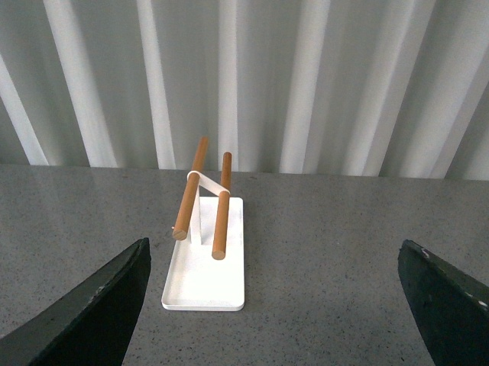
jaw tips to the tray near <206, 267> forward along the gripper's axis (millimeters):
255
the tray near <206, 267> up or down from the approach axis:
down
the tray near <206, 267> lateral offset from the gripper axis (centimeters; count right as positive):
-6.4
